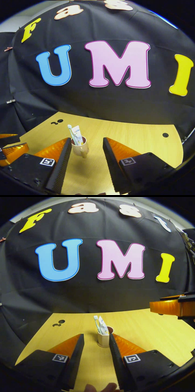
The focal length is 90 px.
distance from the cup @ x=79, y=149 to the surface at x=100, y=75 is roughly 437 mm
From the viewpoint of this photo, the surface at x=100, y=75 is 479 mm away.
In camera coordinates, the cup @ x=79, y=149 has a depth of 310 mm.
